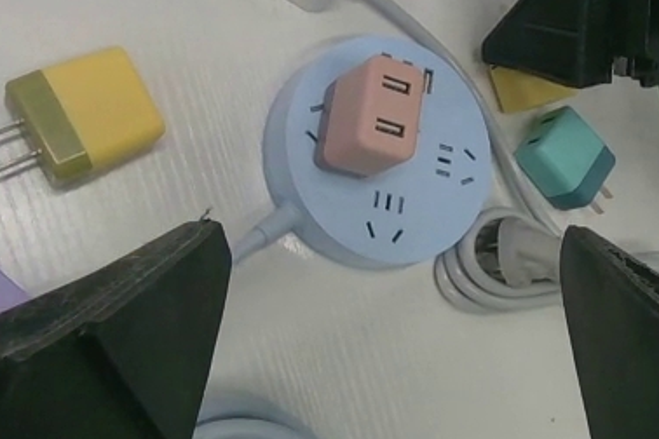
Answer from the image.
(1) Which should a helper touch first if told to work through the objects from left to right in this photo, the pink plug at [373, 105] or the yellow plug at [86, 114]?
Solution: the yellow plug
(2) A box must be placed so both the yellow plug at [86, 114] and the round blue power strip are to its left in the image. Which one should it sit just beside, the round blue power strip or the yellow plug at [86, 114]?
Solution: the round blue power strip
